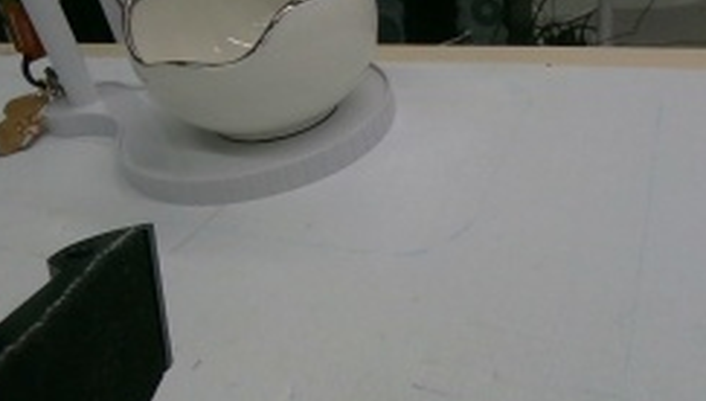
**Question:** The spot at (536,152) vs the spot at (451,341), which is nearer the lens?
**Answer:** spot at (451,341)

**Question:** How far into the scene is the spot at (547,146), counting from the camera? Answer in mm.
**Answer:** 320

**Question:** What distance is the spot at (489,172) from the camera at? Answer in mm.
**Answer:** 309

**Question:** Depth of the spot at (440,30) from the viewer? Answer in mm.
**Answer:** 1802

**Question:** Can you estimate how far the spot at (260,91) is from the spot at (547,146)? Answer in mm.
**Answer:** 147

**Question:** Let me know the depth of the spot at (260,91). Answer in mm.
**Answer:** 309

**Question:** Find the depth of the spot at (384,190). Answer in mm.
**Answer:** 313

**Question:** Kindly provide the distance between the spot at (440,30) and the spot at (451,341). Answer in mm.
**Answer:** 1680

